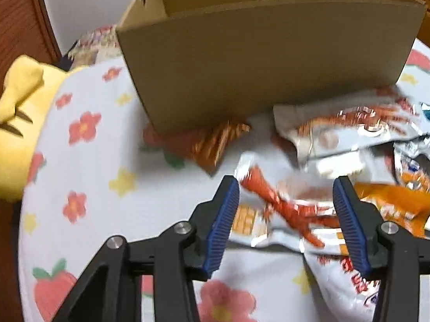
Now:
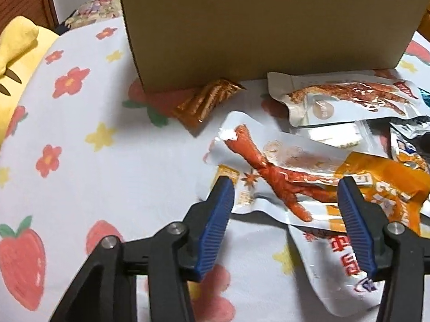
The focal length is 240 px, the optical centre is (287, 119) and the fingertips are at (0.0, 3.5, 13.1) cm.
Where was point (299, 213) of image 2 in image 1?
[313, 240]
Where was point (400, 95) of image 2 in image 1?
[401, 115]
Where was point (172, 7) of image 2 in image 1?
[174, 61]
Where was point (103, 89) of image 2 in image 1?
[118, 134]
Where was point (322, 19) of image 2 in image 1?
[319, 52]
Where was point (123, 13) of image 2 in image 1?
[128, 67]
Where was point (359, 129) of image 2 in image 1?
[363, 157]
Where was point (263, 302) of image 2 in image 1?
[285, 320]
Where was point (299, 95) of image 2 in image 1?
[304, 128]
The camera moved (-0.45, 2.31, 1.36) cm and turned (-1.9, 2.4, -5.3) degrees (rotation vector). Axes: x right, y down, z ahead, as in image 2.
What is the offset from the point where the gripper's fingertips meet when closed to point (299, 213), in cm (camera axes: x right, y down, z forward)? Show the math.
Same point in image 1: (313, 240)
Lens distortion: too large to triangulate
Depth ≈ 14.6 cm
Right of the camera ≈ 0.8 cm
Down from the camera ≈ 6.0 cm
Offset = (right, down, depth) - fingertips = (0.8, 6.0, 14.6) - (0.0, 3.5, 13.1) = (0.8, 2.5, 1.5) cm
Would closing now pinch that exact spot? no
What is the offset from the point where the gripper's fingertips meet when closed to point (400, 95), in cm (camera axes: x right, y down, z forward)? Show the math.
Same point in image 1: (401, 115)
Lens distortion: too large to triangulate
Depth ≈ 23.0 cm
Right of the camera ≈ 11.8 cm
Down from the camera ≈ -2.5 cm
Offset = (right, down, depth) - fingertips = (11.8, -2.5, 23.0) - (0.0, 3.5, 13.1) = (11.8, -6.0, 9.9) cm
Would closing now pinch that exact spot? no
